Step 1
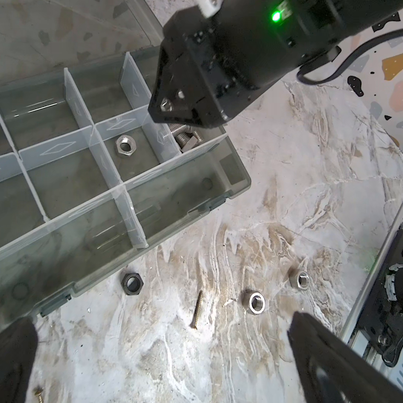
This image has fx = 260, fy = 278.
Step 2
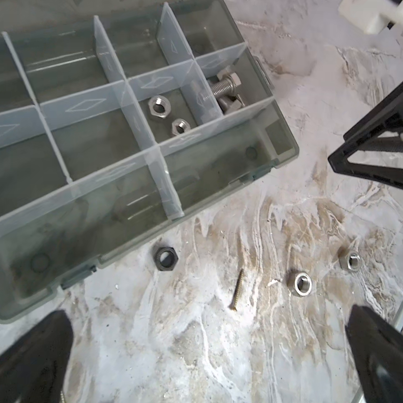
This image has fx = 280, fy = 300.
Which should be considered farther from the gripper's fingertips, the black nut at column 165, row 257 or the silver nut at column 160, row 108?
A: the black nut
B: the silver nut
B
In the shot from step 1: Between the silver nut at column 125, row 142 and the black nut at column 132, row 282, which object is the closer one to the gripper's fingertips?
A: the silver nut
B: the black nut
B
